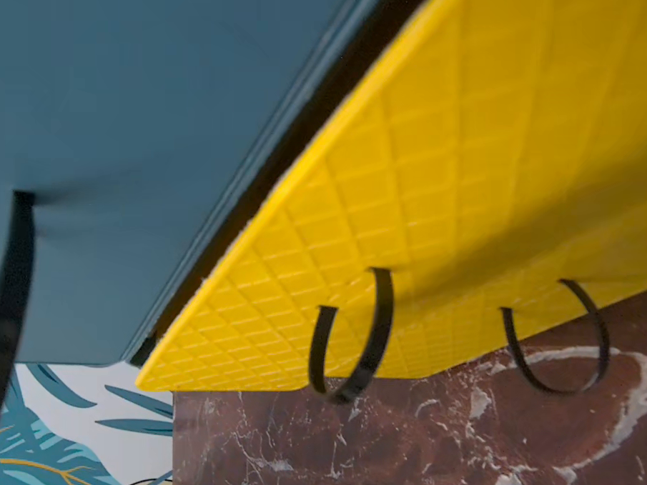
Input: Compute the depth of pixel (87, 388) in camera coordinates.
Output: 25.4 inches
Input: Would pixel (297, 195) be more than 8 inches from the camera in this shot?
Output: No
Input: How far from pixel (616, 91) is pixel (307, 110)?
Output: 1.7 inches
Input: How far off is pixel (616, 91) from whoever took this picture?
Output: 2.8 inches
